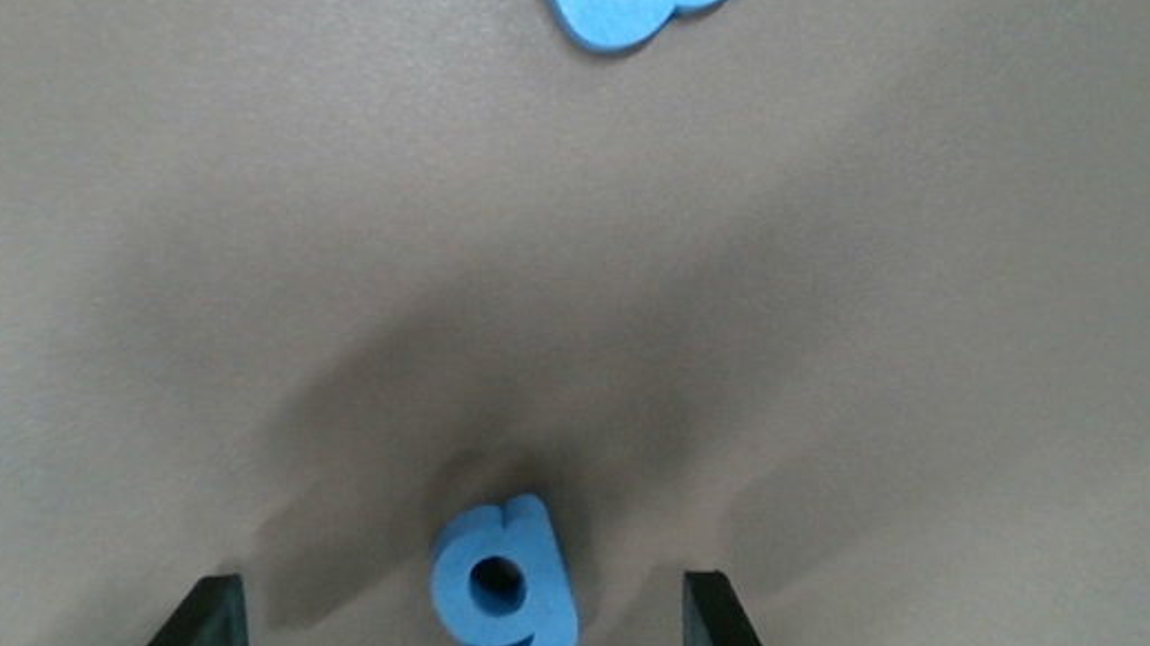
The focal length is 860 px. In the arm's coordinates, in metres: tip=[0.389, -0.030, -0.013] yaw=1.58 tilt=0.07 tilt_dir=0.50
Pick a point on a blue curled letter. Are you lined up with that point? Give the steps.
Blue curled letter: at (500, 584)
Spot straight below the gripper: (465, 595)
Gap right in the image: about 0.006 m
Gap up in the image: about 0.004 m
Image right, in the arm's axes = (cos(yaw), sin(yaw)) = (cos(1.58), sin(1.58)) = (-0.009, 1.000)
Image up, in the arm's axes = (-sin(yaw), cos(yaw)) = (-1.000, -0.009)
Move = gap right * image right + gap up * image up = 0.006 * (-0.009, 1.000) + 0.004 * (-1.000, -0.009) = (-0.004, 0.006) m
New position = tip + move = (0.389, -0.030) + (-0.004, 0.006) = (0.385, -0.024) m
Distance to move = sqrt((-0.004)^2 + 0.006^2) = 0.007 m
Lined up (within 0.02 m)? 0.007 < 0.02, so yes
